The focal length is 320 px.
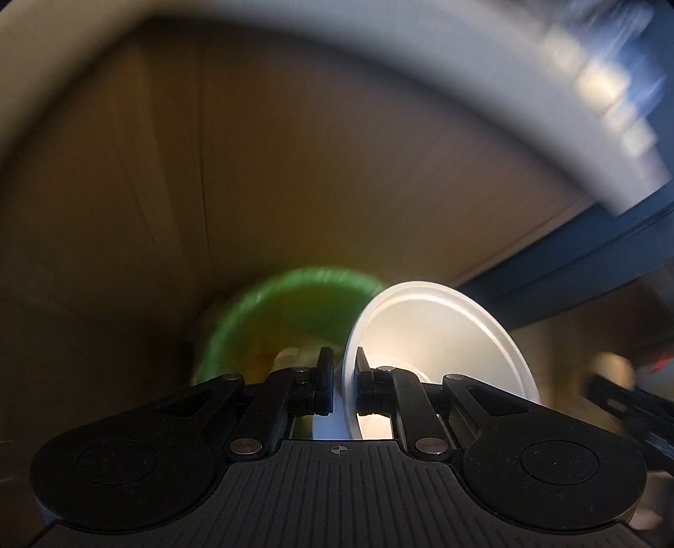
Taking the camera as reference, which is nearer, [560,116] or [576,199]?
[560,116]

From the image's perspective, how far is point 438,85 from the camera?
175 mm

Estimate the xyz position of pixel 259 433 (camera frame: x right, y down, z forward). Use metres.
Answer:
(-0.018, 0.035, 0.065)

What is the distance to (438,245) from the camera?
0.370m

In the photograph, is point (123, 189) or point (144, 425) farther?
point (123, 189)

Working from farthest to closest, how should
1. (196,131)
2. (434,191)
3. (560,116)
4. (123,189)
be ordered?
(434,191), (196,131), (123,189), (560,116)

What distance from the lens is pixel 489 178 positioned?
249 millimetres

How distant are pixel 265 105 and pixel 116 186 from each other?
12.9 centimetres

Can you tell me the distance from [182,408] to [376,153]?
235mm

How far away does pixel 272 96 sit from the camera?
0.661 ft

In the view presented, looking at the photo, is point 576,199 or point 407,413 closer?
point 407,413

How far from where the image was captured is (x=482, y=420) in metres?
0.066

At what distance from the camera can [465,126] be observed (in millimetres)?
203

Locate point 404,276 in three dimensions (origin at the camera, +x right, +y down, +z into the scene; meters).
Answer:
(0.097, -0.004, 0.453)

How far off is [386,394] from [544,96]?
0.207 m

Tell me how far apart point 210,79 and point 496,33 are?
7.72 inches

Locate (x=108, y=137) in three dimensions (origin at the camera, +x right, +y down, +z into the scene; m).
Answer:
(-0.152, -0.095, 0.153)

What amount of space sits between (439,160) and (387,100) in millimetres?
75

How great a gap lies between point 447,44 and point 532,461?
0.647ft

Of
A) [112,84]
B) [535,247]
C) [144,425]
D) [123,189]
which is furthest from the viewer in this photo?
[535,247]

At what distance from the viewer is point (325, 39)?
15.4cm

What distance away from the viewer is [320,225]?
14.01 inches

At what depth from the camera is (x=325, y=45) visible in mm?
159
